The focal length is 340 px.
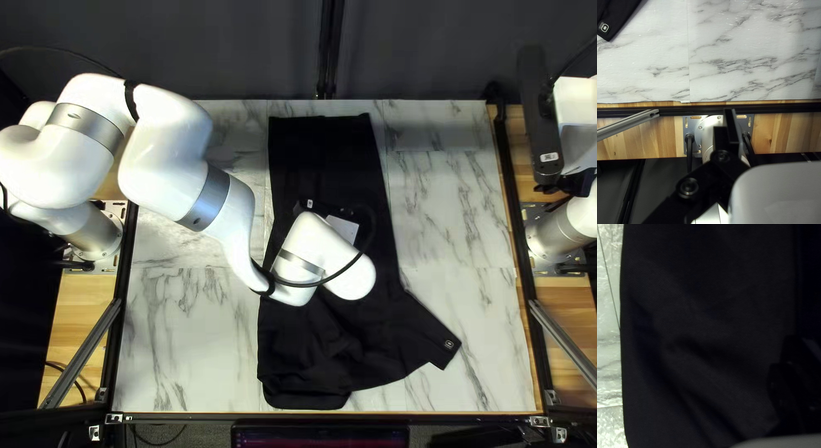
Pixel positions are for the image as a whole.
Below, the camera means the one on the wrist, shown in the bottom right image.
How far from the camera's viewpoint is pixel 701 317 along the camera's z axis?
0.663 feet

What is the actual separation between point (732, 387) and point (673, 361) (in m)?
0.039

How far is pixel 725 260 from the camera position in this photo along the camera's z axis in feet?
0.649

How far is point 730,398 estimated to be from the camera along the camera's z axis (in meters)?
0.202

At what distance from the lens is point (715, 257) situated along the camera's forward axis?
7.81 inches

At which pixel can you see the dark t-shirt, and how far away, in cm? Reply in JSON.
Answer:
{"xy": [698, 326], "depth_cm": 20.3}

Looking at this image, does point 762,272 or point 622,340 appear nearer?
point 762,272

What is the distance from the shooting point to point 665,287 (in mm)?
204

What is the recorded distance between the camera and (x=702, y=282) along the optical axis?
0.200 metres

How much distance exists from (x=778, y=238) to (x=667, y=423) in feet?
0.405

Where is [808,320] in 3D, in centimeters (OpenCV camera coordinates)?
(5.3, -0.8, 19.6)

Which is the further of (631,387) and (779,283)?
(631,387)

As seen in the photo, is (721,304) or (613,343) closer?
(721,304)

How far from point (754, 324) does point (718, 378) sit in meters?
0.037

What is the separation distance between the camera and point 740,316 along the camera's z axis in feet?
0.651

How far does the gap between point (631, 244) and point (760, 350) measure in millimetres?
98

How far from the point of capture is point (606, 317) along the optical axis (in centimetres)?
21.9

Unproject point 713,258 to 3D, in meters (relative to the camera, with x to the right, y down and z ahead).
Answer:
(0.002, -0.043, 0.199)
